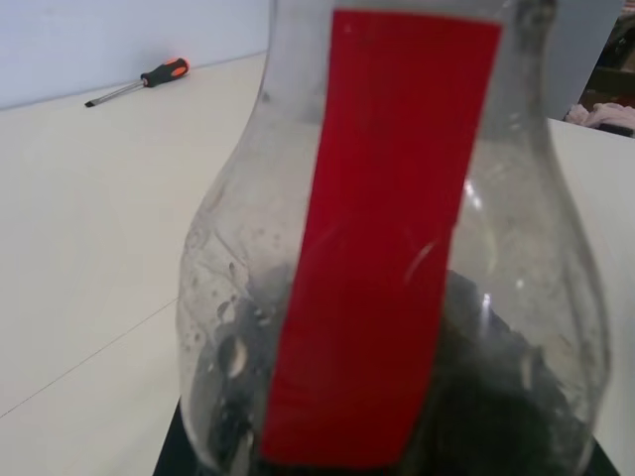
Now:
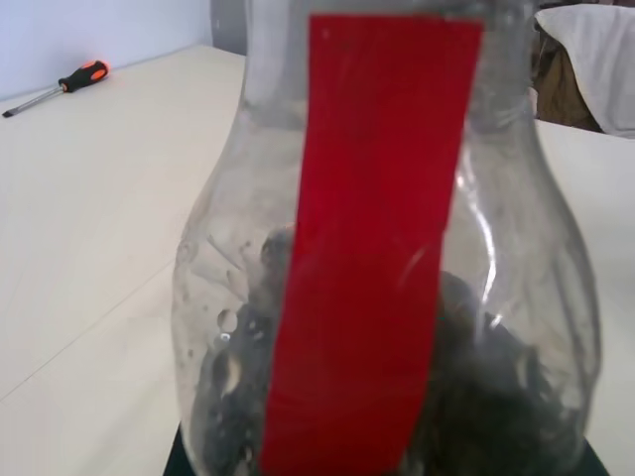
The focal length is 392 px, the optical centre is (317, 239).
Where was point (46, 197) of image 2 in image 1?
[112, 191]
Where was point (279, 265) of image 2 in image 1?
moved
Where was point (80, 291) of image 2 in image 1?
[133, 299]
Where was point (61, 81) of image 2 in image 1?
[143, 76]
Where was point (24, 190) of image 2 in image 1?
[92, 182]
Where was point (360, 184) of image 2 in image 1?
moved
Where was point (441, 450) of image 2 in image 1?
on the gripper
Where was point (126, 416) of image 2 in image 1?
hidden
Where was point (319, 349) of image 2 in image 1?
on the gripper
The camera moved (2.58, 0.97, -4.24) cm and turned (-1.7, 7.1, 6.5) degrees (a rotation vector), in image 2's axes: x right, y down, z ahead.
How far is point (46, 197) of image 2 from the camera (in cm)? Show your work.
In image 1: (112, 191)
Lens distortion: small
Corrected for the turn = (112, 191) rotated by (1.7, -7.1, -6.5) degrees = (39, 203)
Parallax in x = 39 - 46 = -7 px, too small to triangulate
Estimated depth ~ 37.1 cm
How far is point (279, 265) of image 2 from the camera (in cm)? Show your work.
In image 1: it moved, so can't triangulate
Estimated depth ~ 8.9 cm
